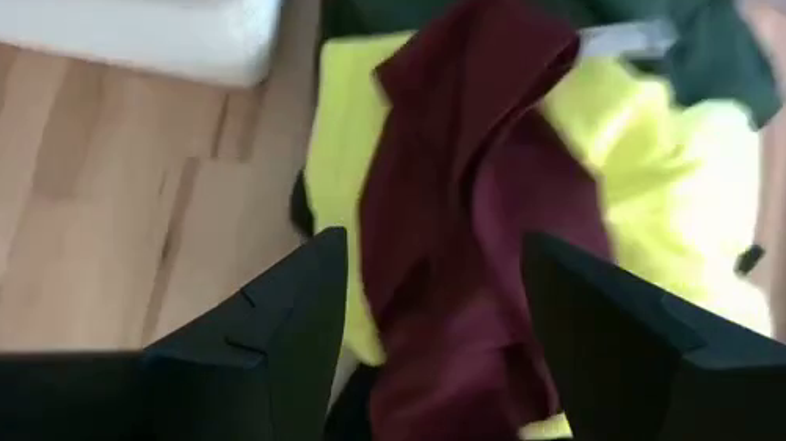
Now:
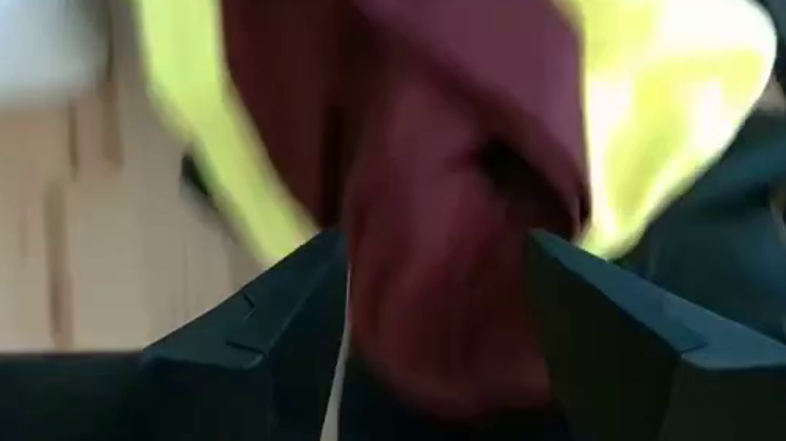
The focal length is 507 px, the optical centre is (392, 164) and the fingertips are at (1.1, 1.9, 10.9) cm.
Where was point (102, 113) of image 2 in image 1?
[248, 114]
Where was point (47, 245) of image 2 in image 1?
[176, 199]
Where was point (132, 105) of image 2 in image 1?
[271, 116]
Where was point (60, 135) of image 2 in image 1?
[212, 116]
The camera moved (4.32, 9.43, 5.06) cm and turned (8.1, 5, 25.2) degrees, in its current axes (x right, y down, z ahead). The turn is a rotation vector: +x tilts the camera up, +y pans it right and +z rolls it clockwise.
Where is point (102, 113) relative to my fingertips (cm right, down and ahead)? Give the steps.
Same point in image 1: (248, 114)
Lens distortion: small
Without the rotation = (248, 114) rotated by (-8.1, -5, -25.2) degrees = (207, 261)
Disparity in y = 261 - 113 = 148 px
Pixels from centre = 261 - 164 = 97 px
Depth = (focal length * move down - pixels from centre * move ahead) / disparity = (507 * 9.43 - 97 * 5.06) / 148 = (4781.01 - 490.82) / 148 = 4290.19 / 148 = 29.0 cm
Right of the camera = (x - centre x) * depth / focal length = (102 - 392) * 29.0 / 507 = -16.6 cm
Down from the camera = (y - centre y) * depth / focal length = (113 - 164) * 29.0 / 507 = -2.9 cm
Offset = (right, down, depth) - fingertips = (-16.6, -2.9, 29.0) - (1.1, 1.9, 10.9) = (-17.7, -4.8, 18.1) cm
Between the fingers? no
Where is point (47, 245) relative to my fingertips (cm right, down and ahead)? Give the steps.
Same point in image 1: (176, 199)
Lens distortion: small
Without the rotation = (176, 199) rotated by (-8.1, -5, -25.2) degrees = (170, 379)
Disparity in y = 379 - 245 = 134 px
Pixels from centre = 379 - 164 = 215 px
Depth = (focal length * move down - pixels from centre * move ahead) / disparity = (507 * 9.43 - 215 * 5.06) / 134 = (4781.01 - 1087.9) / 134 = 3693.11 / 134 = 27.6 cm
Right of the camera: about -19.0 cm
Down from the camera: about 4.4 cm
Offset = (right, down, depth) - fingertips = (-19.0, 4.4, 27.6) - (1.1, 1.9, 10.9) = (-20.1, 2.5, 16.7) cm
Between the fingers? no
